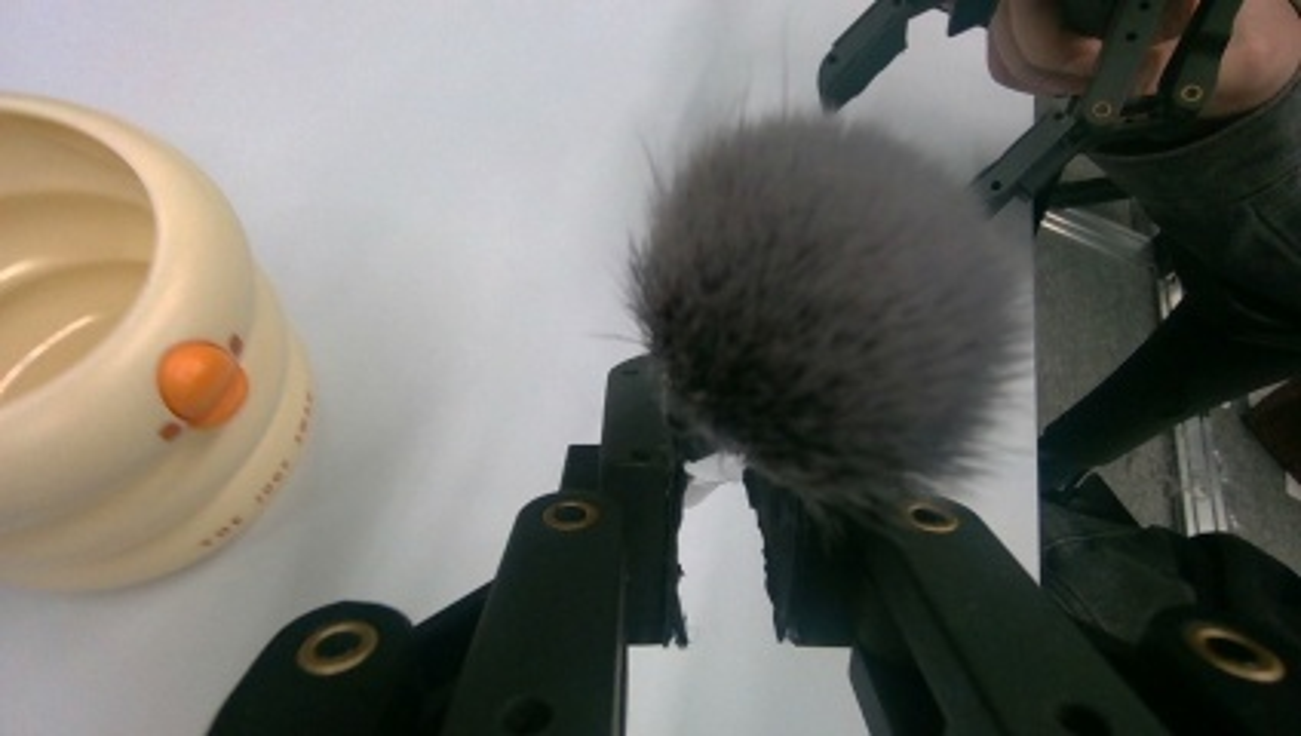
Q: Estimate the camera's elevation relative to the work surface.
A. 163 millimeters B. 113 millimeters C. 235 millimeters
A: C
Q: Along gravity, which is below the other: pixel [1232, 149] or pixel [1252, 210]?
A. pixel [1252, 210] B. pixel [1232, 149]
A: A
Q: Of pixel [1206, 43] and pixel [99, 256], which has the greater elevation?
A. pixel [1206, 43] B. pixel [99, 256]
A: A
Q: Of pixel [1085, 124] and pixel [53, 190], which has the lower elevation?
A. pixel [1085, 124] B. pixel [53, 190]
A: B
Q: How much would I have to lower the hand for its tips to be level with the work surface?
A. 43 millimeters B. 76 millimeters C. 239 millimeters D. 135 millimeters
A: D
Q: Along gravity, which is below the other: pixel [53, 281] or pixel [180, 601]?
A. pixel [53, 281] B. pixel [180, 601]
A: B
